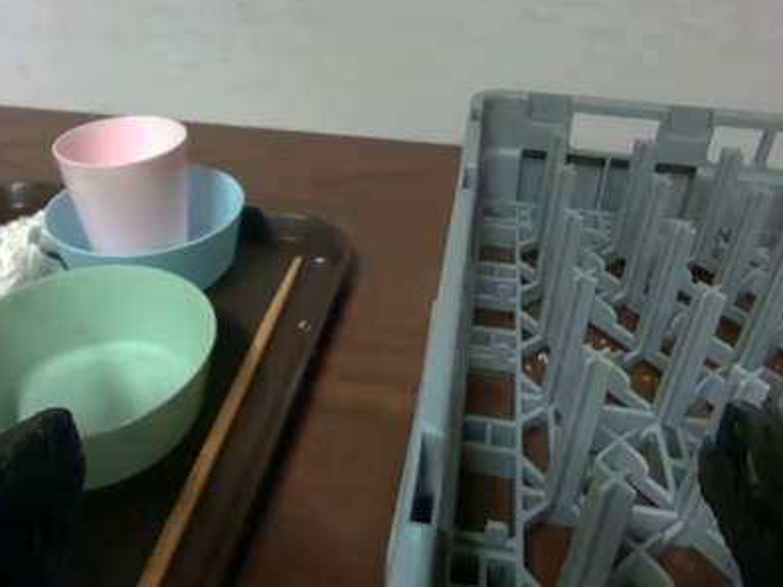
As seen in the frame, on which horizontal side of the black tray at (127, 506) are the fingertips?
right
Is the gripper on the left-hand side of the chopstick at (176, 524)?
no
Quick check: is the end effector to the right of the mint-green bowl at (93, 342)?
yes
